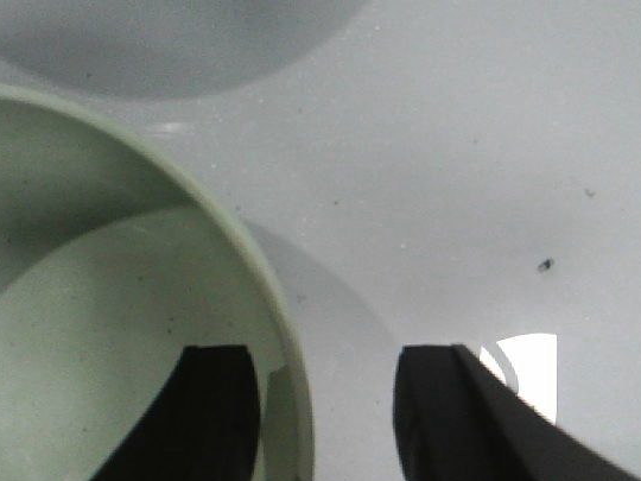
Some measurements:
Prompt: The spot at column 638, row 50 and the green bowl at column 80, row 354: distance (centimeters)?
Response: It's about 17.8 cm.

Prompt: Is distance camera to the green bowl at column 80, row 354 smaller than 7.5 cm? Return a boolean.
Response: False

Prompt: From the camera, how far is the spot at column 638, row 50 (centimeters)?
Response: Approximately 15.5 cm.

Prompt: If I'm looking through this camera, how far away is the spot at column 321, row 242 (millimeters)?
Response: 167 mm from the camera.

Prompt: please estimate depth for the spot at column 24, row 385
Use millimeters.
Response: I'd say 180 mm.

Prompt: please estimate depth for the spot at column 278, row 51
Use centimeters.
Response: Depth: 16.2 cm.

